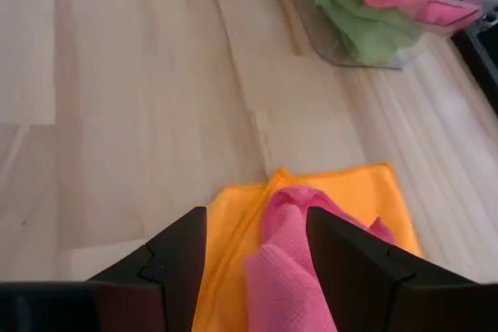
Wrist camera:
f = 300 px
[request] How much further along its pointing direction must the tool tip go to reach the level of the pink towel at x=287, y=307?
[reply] 7 millimeters
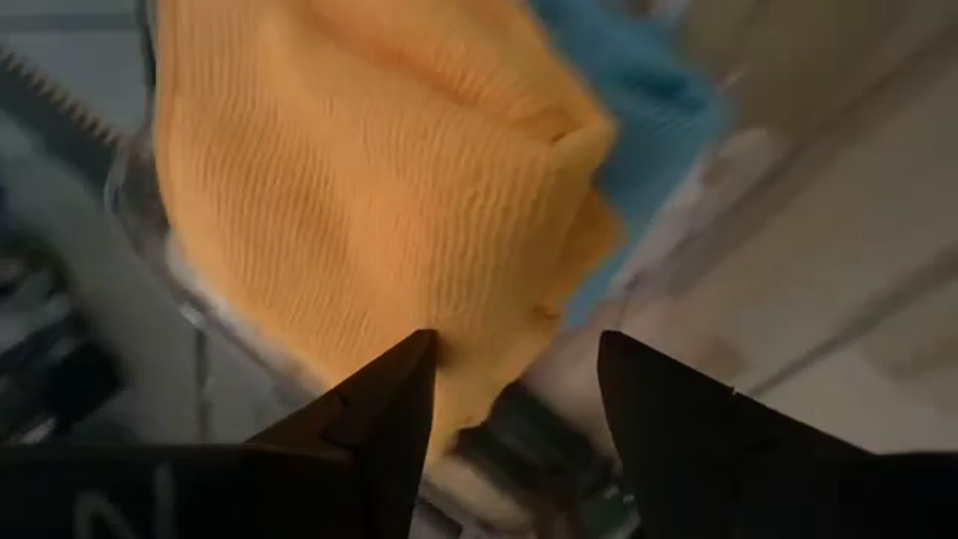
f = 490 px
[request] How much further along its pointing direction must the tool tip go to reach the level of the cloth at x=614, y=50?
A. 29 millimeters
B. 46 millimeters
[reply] B
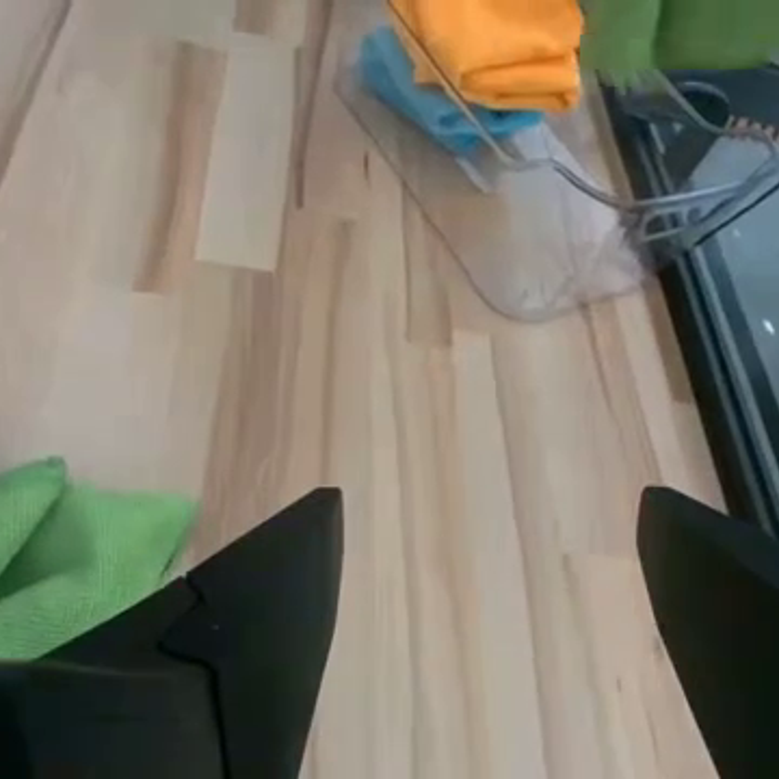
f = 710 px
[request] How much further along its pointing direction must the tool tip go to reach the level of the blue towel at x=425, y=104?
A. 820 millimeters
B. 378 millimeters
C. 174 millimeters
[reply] B
